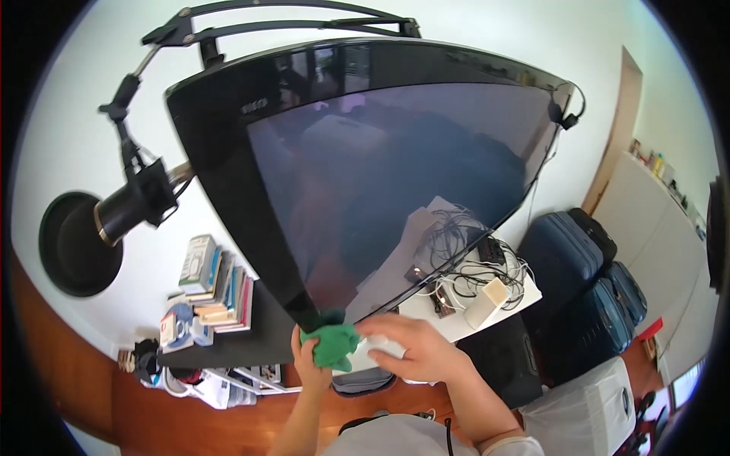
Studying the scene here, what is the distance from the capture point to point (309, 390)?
39.5cm

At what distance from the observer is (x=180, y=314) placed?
0.752 meters

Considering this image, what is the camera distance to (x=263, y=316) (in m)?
1.394

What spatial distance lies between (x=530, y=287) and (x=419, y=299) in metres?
0.475

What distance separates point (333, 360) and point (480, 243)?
0.740m

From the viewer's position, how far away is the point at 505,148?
1.523 m

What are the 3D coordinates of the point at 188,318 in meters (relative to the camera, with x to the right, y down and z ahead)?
(-0.795, 0.369, 0.748)

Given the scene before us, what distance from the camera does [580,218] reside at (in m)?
1.197

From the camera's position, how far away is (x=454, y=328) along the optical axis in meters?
0.713

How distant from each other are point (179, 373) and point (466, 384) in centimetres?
120.0

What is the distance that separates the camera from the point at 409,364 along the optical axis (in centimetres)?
25.0

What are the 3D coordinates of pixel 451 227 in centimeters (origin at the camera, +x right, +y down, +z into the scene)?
(34.8, -3.2, 95.8)

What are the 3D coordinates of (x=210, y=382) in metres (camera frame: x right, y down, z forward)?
(-0.771, 0.717, 0.761)

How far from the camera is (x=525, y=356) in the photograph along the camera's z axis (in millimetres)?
697

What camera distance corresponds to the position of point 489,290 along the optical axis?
1.908 ft
